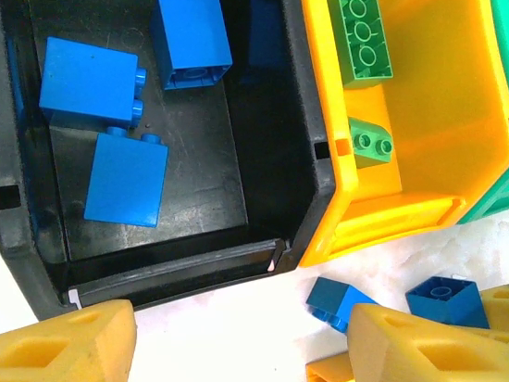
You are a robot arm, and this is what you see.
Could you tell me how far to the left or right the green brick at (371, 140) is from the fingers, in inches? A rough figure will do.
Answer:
Approximately 3 inches right.
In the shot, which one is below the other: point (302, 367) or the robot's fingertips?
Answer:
In the shot, point (302, 367) is below the robot's fingertips.
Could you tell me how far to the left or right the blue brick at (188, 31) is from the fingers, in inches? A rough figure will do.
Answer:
Approximately 1 inch left.
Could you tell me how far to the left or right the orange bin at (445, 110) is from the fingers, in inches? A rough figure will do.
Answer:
Approximately 5 inches right.
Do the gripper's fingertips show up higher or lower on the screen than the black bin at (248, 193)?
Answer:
The gripper's fingertips are lower in the picture.
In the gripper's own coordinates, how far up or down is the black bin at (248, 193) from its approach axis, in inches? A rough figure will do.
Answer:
Move 1 inch down.
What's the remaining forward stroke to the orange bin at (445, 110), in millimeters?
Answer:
151 millimeters from the fingertips.
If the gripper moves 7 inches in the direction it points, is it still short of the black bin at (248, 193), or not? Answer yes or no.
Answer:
no
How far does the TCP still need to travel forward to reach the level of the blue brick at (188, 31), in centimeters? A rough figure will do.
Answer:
Around 12 centimeters forward.
